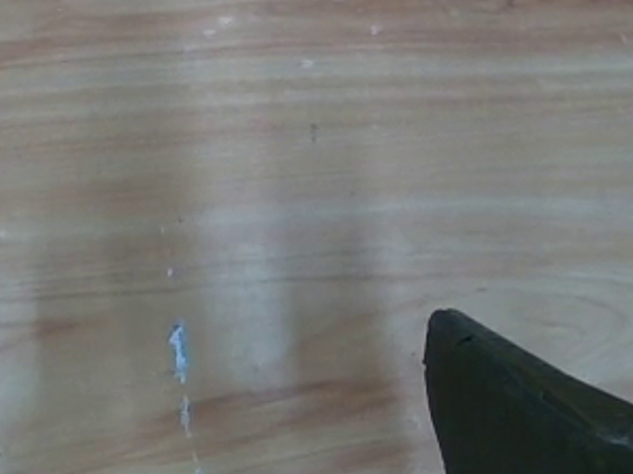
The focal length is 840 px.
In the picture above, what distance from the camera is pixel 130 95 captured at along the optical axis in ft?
0.645

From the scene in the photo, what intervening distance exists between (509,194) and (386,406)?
0.059 meters

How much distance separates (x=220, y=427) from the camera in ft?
0.649

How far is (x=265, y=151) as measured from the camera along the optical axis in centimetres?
20.2

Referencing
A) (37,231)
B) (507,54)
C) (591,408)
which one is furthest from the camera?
(507,54)

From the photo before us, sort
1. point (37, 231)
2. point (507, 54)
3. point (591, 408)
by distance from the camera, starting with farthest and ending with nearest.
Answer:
point (507, 54)
point (37, 231)
point (591, 408)

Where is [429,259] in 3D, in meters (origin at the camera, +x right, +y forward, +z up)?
(0.027, 0.208, -0.005)

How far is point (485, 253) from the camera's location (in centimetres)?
21.0

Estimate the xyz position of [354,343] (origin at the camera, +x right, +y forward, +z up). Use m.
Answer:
(0.009, 0.204, -0.025)

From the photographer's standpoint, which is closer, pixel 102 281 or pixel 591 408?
pixel 591 408

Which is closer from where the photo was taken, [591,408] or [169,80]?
[591,408]

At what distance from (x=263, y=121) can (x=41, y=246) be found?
61mm

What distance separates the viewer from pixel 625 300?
21.6cm

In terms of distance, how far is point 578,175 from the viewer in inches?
8.45

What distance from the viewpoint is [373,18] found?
0.207 meters

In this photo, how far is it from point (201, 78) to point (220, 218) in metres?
0.034

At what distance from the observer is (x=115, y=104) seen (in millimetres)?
196

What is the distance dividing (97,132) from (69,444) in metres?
0.074

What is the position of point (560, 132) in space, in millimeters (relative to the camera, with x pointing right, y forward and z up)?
(59, 214, 26)

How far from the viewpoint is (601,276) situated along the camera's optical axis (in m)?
0.215

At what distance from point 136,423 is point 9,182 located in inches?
2.54
